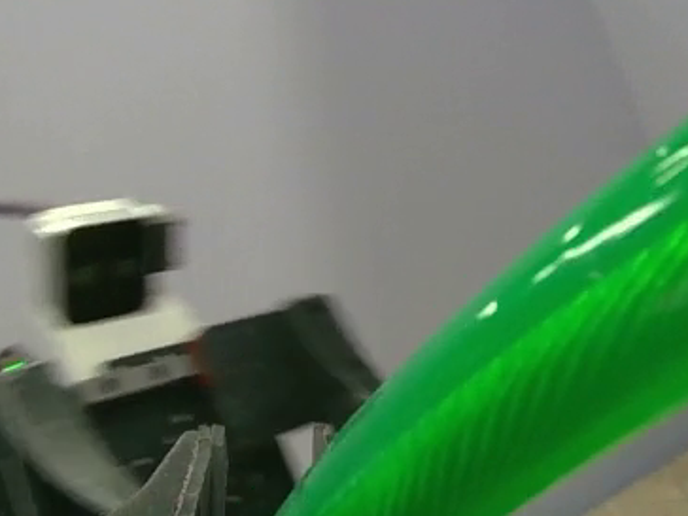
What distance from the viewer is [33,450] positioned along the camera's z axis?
0.251 metres

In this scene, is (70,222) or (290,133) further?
(290,133)

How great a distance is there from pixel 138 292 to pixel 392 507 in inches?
10.69

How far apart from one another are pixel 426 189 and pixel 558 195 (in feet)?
0.438

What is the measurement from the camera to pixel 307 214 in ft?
2.551

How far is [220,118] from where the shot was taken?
74.6cm

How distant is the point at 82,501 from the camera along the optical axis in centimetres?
24.1

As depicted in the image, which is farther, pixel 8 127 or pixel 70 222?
pixel 8 127

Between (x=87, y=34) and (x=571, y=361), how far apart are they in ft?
2.387

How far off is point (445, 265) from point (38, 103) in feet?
1.345

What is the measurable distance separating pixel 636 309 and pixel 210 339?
278 mm

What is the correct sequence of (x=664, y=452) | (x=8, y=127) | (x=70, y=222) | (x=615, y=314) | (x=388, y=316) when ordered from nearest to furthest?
(x=615, y=314) < (x=70, y=222) < (x=8, y=127) < (x=388, y=316) < (x=664, y=452)

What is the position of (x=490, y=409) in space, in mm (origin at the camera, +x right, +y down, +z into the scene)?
(11, 11, 62)

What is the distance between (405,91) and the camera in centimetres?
77.1

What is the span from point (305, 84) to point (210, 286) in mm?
208

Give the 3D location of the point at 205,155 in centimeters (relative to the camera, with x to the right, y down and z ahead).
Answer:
(-12.9, -9.4, 75.0)

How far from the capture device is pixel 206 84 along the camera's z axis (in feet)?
2.422

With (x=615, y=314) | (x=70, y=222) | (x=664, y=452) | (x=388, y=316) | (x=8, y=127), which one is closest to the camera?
(x=615, y=314)

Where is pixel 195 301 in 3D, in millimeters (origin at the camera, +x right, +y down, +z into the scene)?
(-143, 41, 776)

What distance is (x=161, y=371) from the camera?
30.3 centimetres

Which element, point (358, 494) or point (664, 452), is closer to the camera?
point (358, 494)

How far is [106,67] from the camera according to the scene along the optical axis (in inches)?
28.38

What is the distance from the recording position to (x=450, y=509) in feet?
0.215
